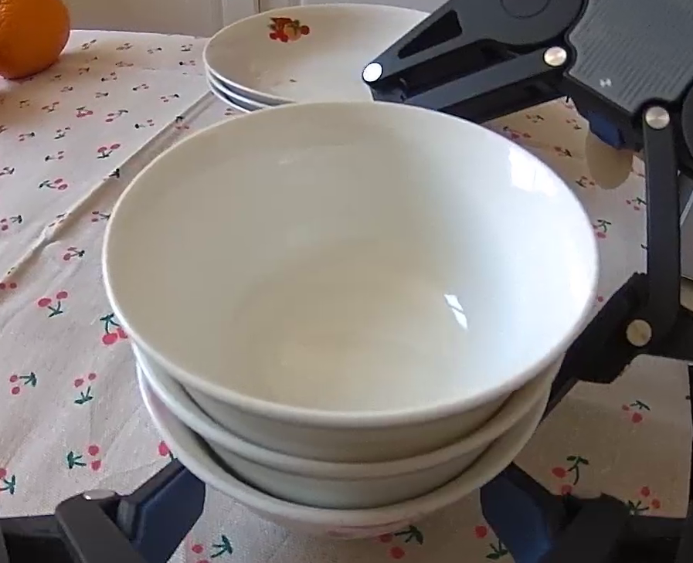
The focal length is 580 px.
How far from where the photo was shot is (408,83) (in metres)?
0.20

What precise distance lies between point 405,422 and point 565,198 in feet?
0.25

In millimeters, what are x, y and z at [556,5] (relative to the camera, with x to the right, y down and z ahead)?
(70, -94, 169)

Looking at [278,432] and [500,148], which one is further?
[500,148]

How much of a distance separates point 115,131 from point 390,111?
0.24 metres

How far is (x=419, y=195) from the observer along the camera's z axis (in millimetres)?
164

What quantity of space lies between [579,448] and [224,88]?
242mm

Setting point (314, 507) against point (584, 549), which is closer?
point (584, 549)

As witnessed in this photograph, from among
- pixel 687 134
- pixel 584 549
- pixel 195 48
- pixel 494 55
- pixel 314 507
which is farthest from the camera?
pixel 195 48

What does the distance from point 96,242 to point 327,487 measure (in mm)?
203

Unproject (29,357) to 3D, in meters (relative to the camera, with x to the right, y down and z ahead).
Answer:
(-0.128, 0.029, 0.206)

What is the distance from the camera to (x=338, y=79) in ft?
1.25

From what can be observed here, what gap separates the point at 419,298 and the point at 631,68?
0.10 m

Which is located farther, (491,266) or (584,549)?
(491,266)

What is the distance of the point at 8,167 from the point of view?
1.015 feet

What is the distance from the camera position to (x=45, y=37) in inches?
15.81

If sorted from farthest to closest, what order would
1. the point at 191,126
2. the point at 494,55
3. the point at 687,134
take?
the point at 191,126 > the point at 494,55 > the point at 687,134

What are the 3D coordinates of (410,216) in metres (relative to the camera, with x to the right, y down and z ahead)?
(0.019, -0.019, 0.166)

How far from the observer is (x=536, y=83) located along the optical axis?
6.73 inches

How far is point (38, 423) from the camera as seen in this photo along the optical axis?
0.18m

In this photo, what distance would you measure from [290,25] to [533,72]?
0.865ft

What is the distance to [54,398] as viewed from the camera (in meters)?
0.19

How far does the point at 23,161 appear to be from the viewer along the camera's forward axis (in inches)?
12.40
